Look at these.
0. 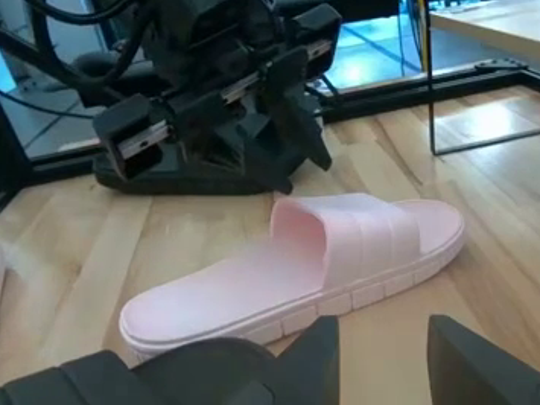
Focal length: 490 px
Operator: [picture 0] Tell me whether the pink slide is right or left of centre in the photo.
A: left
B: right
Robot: B: right
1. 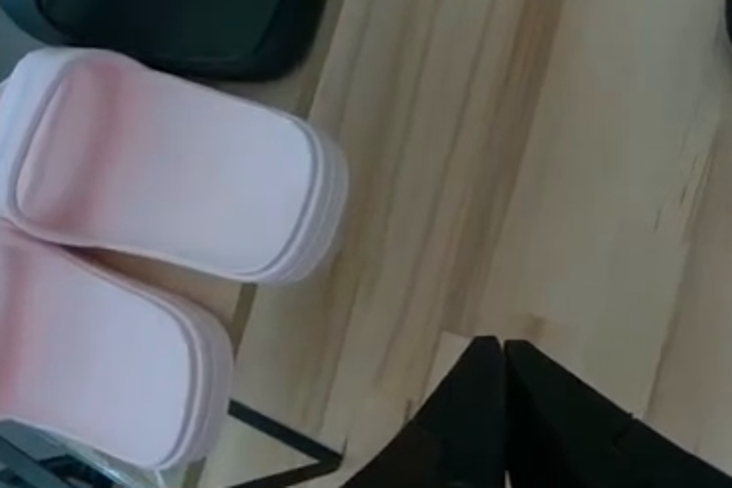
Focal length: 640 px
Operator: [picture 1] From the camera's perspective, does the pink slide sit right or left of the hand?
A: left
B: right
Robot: A: left
